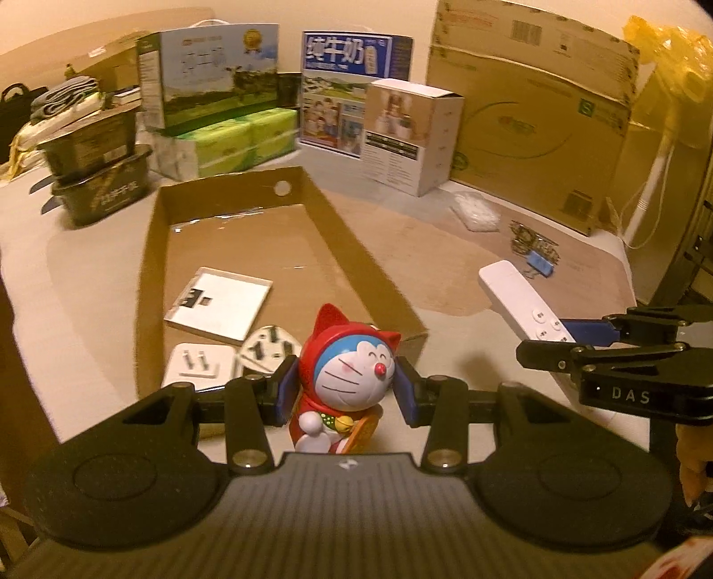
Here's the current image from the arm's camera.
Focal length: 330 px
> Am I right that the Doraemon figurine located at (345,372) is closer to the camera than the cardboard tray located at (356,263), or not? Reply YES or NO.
YES.
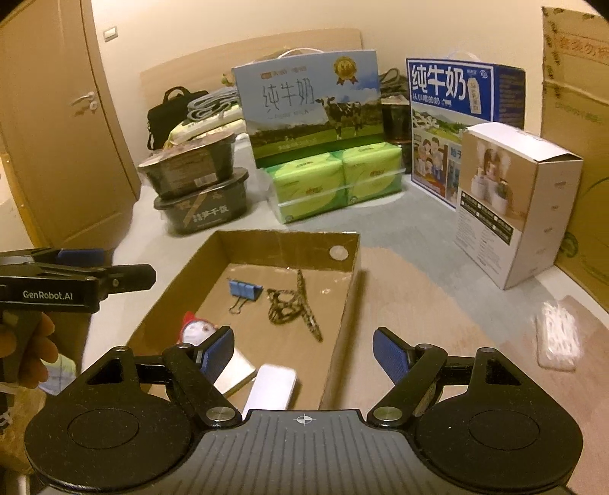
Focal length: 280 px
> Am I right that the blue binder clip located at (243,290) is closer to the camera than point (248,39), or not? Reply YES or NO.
YES.
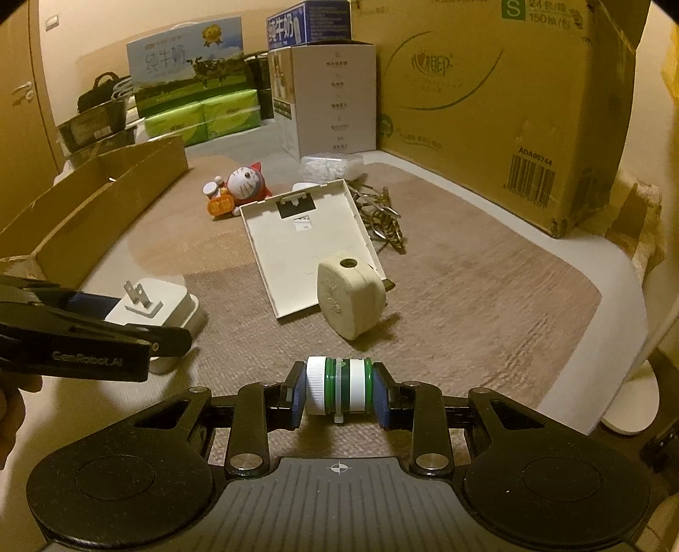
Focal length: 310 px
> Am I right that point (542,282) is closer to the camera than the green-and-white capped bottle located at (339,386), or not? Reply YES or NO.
NO.
